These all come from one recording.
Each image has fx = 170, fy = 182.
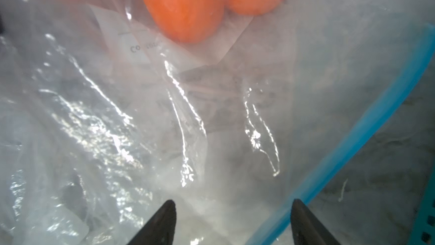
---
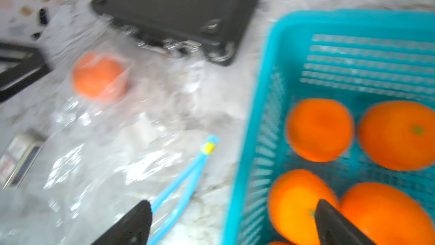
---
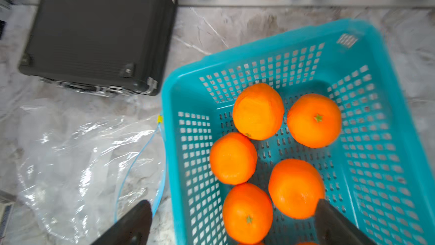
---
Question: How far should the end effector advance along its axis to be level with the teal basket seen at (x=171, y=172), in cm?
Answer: 8.8 centimetres

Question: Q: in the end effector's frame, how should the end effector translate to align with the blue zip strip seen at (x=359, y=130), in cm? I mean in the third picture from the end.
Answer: 10.5 centimetres to the right / 1.3 centimetres up

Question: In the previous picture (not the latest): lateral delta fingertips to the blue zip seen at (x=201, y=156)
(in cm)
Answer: 5.1 centimetres to the left

